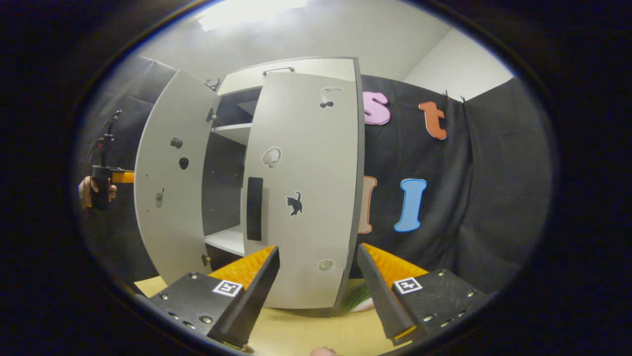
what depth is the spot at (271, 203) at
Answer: 35.7 cm
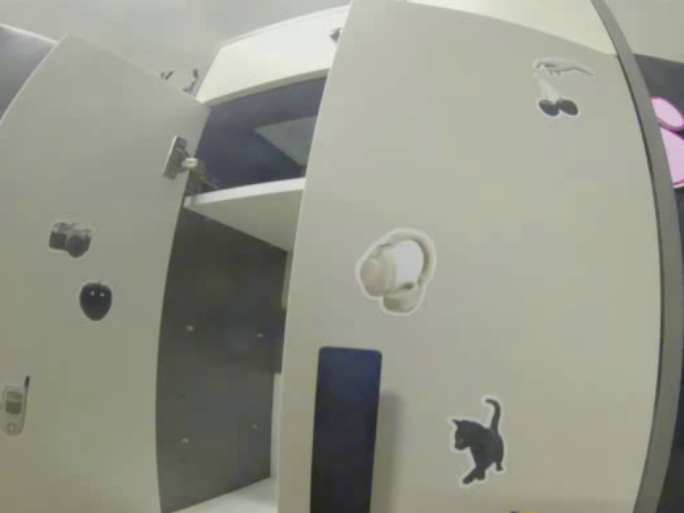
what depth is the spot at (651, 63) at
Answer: 63.0 cm
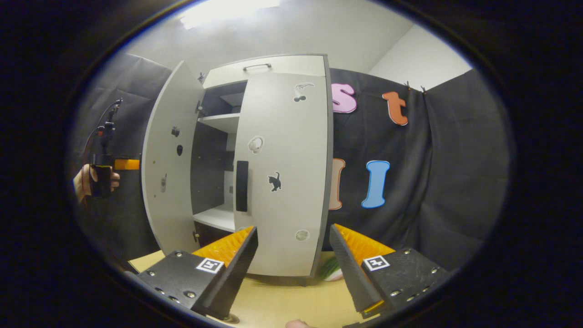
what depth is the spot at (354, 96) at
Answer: 72.3 cm
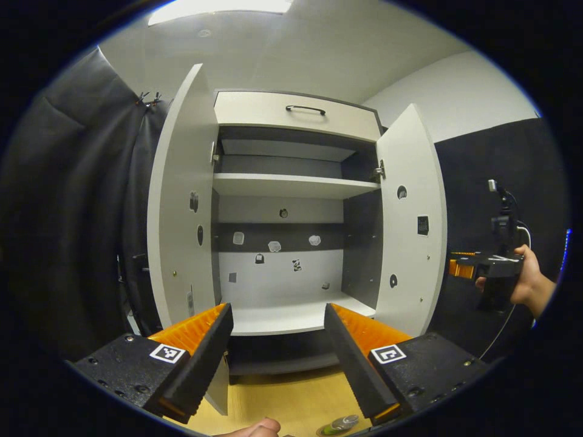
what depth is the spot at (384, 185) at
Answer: 50.3 cm
